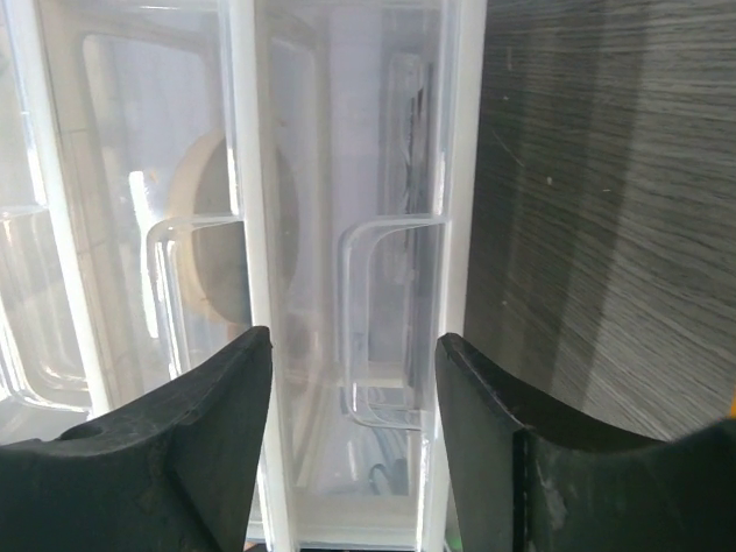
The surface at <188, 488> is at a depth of 0.075 metres.
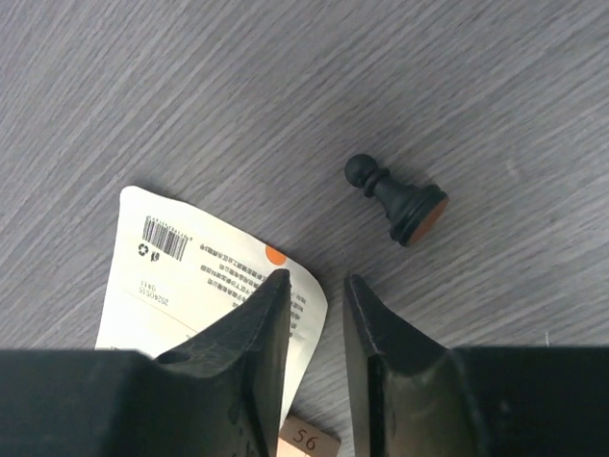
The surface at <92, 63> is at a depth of 0.172 metres.
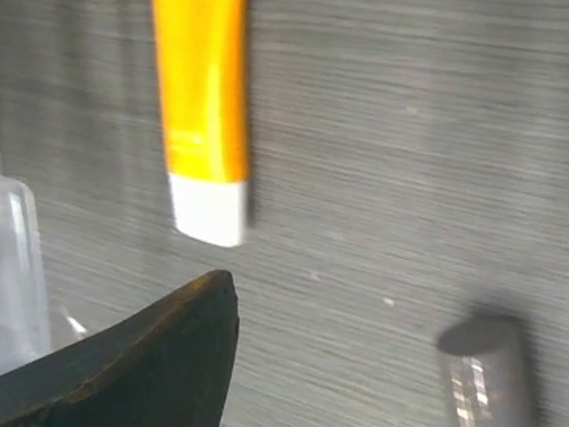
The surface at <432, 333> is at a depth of 0.261 metres.
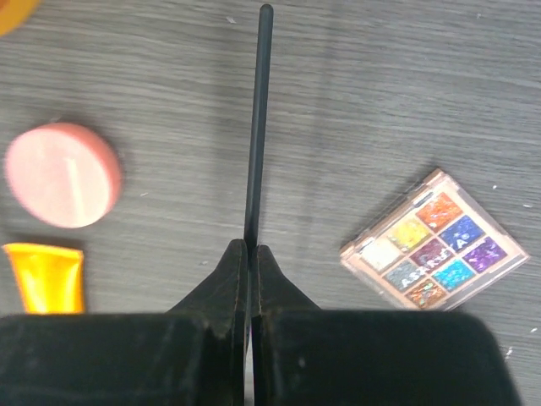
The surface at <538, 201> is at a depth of 0.193 metres.
